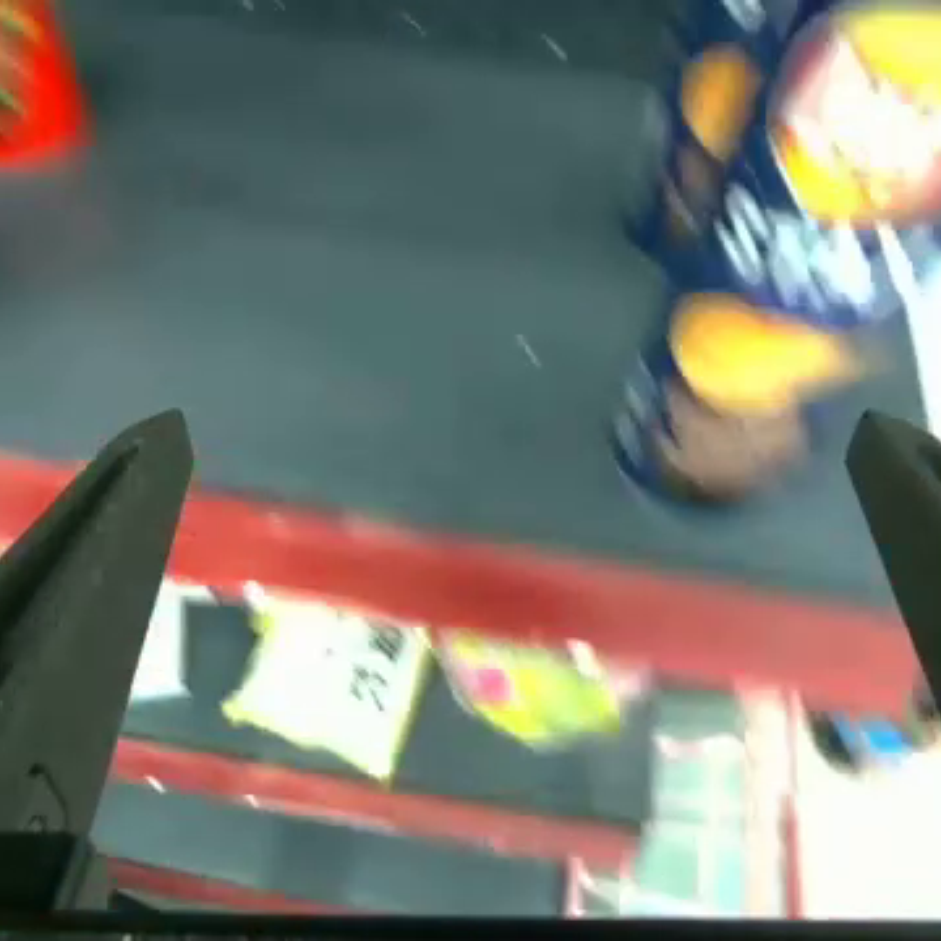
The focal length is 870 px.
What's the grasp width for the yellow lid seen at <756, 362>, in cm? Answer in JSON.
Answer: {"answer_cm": 4.2}
